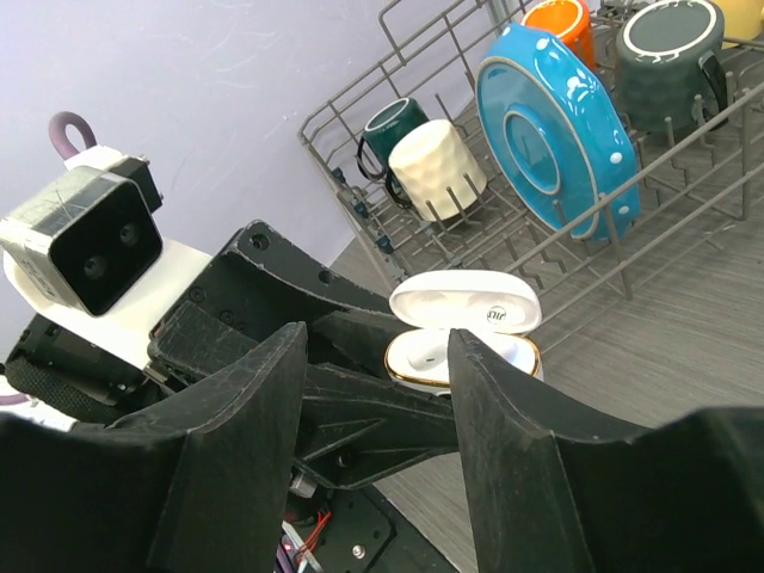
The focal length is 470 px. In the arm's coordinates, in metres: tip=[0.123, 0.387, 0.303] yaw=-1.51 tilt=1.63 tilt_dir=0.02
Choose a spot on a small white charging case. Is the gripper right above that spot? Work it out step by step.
Small white charging case: at (490, 303)
Going straight down, the gripper lands at: (404, 372)
Error right in the image ≈ 0.035 m
Error up in the image ≈ 0.013 m
Image right, in the arm's axes = (cos(yaw), sin(yaw)) = (cos(-1.51), sin(-1.51)) = (0.061, -0.998)
Image up, in the arm's axes = (-sin(yaw), cos(yaw)) = (0.998, 0.061)
Move = error right · image right + error up · image up = 0.035 · (0.061, -0.998) + 0.013 · (0.998, 0.061) = (0.015, -0.034) m
Goal = tip + move = (0.123, 0.387) + (0.015, -0.034) = (0.138, 0.353) m
Length of the move = √(0.015² + (-0.034)²) = 0.037 m
Lined up (within 0.02 m)? 0.037 ≥ 0.02, so no
